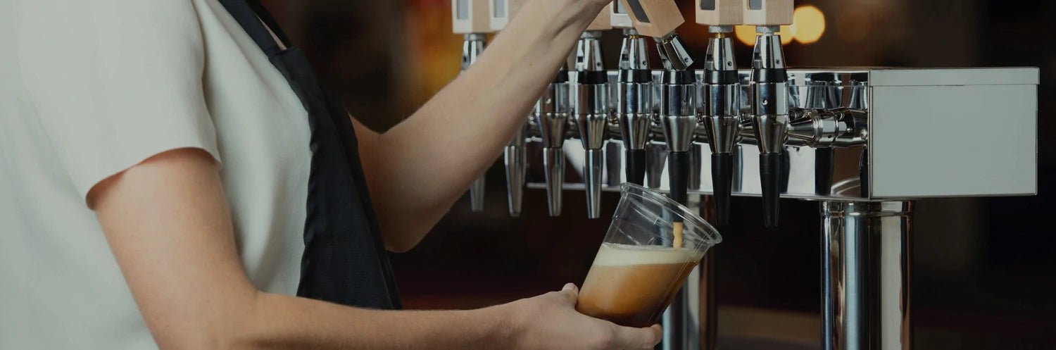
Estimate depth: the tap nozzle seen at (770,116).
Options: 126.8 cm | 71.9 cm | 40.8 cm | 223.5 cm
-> 126.8 cm
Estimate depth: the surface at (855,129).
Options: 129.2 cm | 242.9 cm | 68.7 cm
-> 129.2 cm
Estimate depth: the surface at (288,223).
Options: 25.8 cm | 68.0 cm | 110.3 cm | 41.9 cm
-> 110.3 cm
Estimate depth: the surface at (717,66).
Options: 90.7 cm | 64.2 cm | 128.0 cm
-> 128.0 cm
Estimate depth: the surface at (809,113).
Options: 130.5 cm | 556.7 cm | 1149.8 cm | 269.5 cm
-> 130.5 cm
